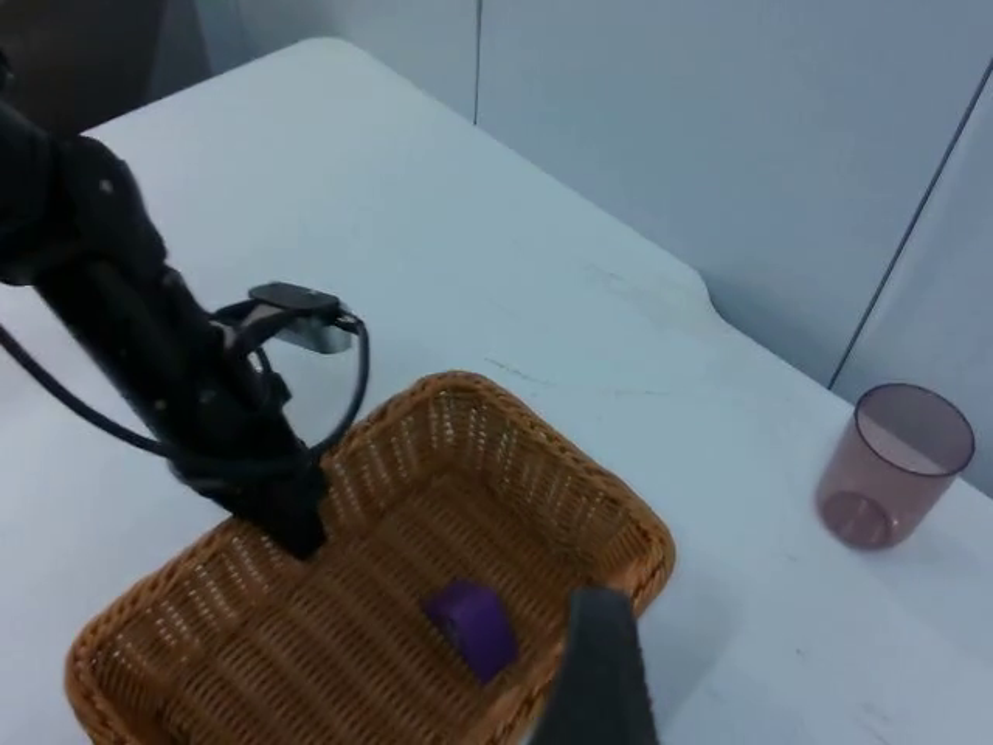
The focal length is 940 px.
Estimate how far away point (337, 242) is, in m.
0.788
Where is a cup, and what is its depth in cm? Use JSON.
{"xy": [896, 466], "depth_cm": 55.6}
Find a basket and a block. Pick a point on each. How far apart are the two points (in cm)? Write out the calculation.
Basket: at (621, 536), depth ≈ 56.8 cm
Block: at (474, 624), depth ≈ 53.4 cm
Difference in the image plane ≈ 9.9 cm
Depth difference = 56.8 - 53.4 = 3.4 cm
Straight-line distance = sqrt(difference in the image plane^2 + depth difference^2) = sqrt(9.9^2 + 3.4^2) = 10.5 cm
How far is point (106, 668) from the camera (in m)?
0.488
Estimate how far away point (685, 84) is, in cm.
70.3
